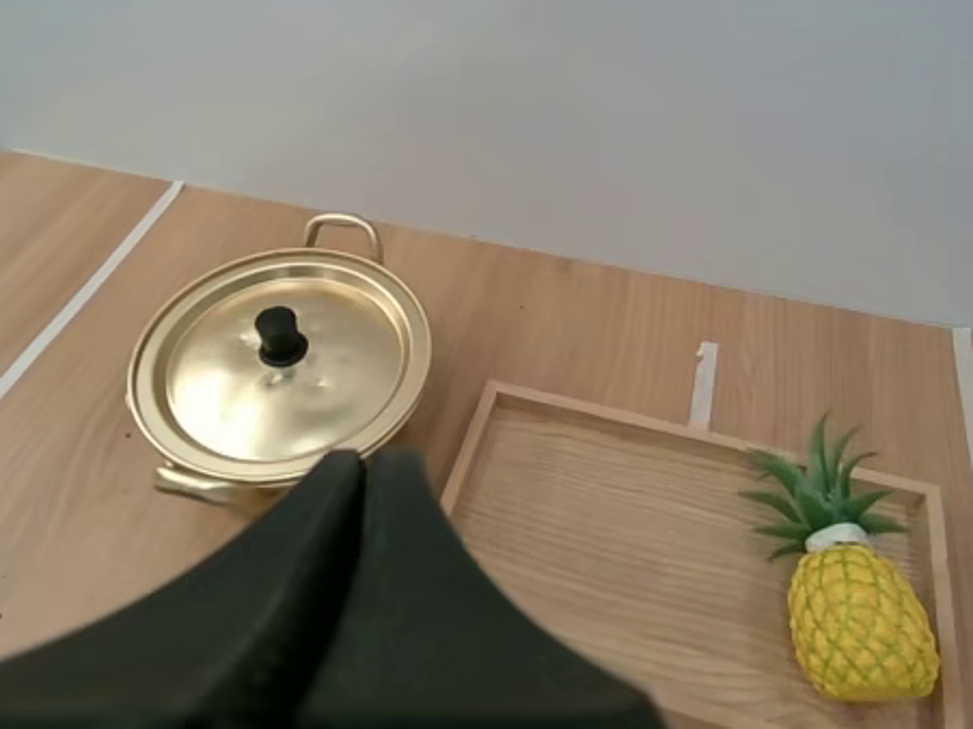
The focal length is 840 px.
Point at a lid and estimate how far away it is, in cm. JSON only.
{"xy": [285, 356], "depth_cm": 46.6}
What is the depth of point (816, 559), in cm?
39.5
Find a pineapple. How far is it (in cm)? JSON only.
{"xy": [861, 630], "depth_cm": 36.2}
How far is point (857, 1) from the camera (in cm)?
44.6
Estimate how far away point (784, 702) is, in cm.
39.2
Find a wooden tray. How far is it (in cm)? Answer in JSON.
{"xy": [603, 516], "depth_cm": 46.5}
